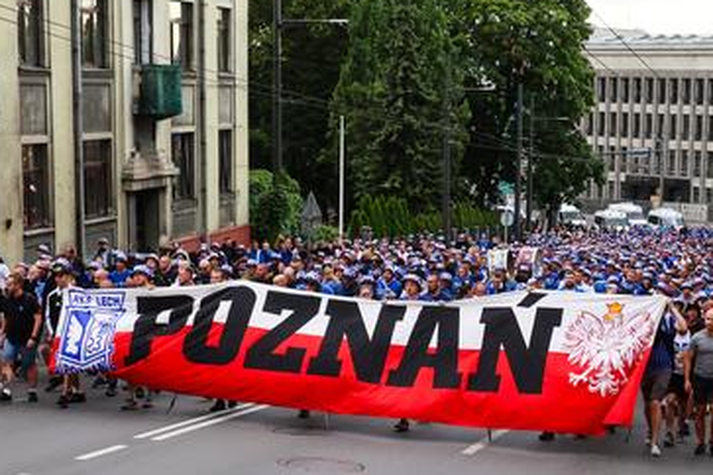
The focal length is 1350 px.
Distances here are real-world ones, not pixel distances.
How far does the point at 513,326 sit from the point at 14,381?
757 centimetres

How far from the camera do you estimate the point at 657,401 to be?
1521cm

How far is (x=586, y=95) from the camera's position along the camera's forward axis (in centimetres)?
6560

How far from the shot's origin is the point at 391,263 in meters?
27.5

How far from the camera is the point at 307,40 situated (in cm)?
6980

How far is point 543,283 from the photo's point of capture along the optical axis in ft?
77.7

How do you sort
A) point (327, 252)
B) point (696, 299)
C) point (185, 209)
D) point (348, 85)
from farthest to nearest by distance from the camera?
point (348, 85) → point (185, 209) → point (327, 252) → point (696, 299)

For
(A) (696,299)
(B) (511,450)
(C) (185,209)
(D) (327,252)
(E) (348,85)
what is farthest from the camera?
(E) (348,85)

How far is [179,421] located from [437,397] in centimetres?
318

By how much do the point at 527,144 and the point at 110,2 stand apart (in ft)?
115

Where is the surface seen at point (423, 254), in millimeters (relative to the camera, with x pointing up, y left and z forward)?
(-408, -1631, 32807)

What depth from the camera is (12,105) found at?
28838 millimetres

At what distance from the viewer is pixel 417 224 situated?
55234 mm

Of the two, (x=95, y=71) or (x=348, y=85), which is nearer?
(x=95, y=71)

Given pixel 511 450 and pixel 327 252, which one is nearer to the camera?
pixel 511 450

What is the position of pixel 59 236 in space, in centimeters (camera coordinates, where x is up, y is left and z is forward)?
(2, 673, 3084)

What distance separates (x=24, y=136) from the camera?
29.4 meters

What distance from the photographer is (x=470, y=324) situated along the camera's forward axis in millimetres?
15882

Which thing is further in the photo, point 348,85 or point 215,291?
point 348,85

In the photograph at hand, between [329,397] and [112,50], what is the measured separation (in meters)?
18.5

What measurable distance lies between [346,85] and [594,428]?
44645 mm

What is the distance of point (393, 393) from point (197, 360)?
2586 millimetres

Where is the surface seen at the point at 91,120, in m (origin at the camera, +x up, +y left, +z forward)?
(2.78, 6.29, 32.23)
